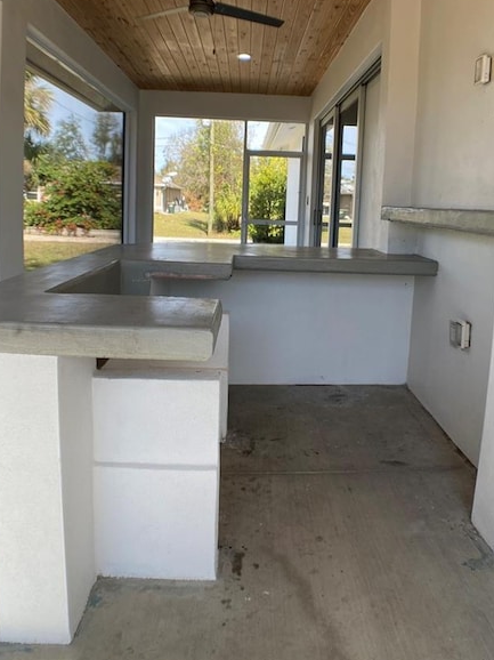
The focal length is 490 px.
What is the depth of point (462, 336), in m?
2.572
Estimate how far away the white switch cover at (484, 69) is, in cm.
238.1
